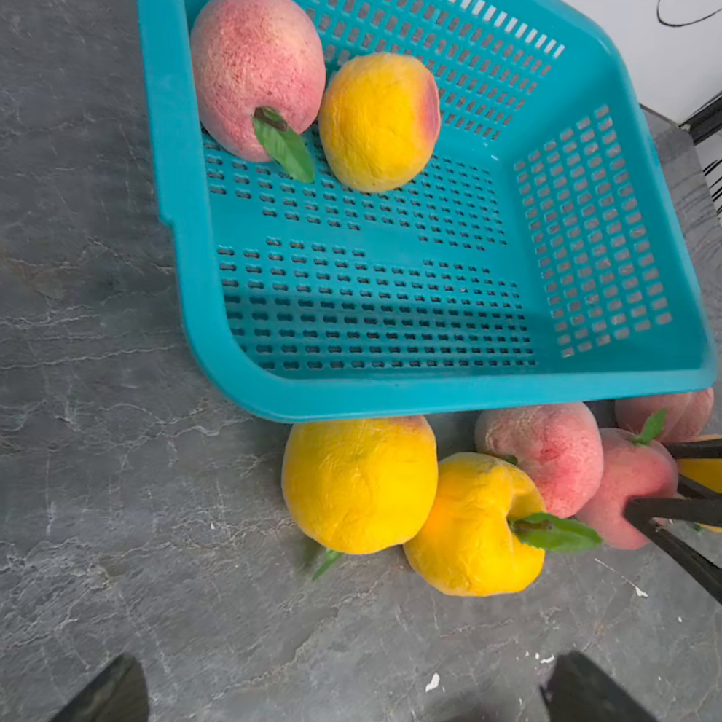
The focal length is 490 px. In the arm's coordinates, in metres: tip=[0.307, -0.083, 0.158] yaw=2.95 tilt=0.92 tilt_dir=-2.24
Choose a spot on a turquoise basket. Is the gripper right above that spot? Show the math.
Turquoise basket: pixel (499, 285)
Spot straight below the gripper: (172, 618)
Error right in the picture ~ 0.230 m
Error up in the picture ~ 0.222 m
Picture right, in the arm's axes = (cos(yaw), sin(yaw)) = (cos(2.95), sin(2.95)) = (-0.982, 0.190)
Picture up, in the arm's axes = (-sin(yaw), cos(yaw)) = (-0.190, -0.982)
Move = error right * picture right + error up * picture up = 0.230 * (-0.982, 0.190) + 0.222 * (-0.190, -0.982) = (-0.268, -0.174) m
Target = tip + move = (0.307, -0.083) + (-0.268, -0.174) = (0.039, -0.257) m
Distance to move = sqrt((-0.268)**2 + (-0.174)**2) = 0.320 m
Lined up (within 0.02 m)? 0.320 >= 0.02, so no
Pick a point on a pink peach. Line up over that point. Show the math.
Pink peach: pixel (640, 467)
Spot straight below the gripper: (172, 618)
Error right in the picture ~ 0.281 m
Error up in the picture ~ 0.079 m
Picture right, in the arm's axes = (cos(yaw), sin(yaw)) = (cos(2.95), sin(2.95)) = (-0.982, 0.190)
Picture up, in the arm's axes = (-sin(yaw), cos(yaw)) = (-0.190, -0.982)
Move = error right * picture right + error up * picture up = 0.281 * (-0.982, 0.190) + 0.079 * (-0.190, -0.982) = (-0.291, -0.024) m
Target = tip + move = (0.307, -0.083) + (-0.291, -0.024) = (0.016, -0.107) m
Distance to move = sqrt((-0.291)**2 + (-0.024)**2) = 0.292 m
Lined up to begin with (within 0.02 m)? 0.292 >= 0.02, so no
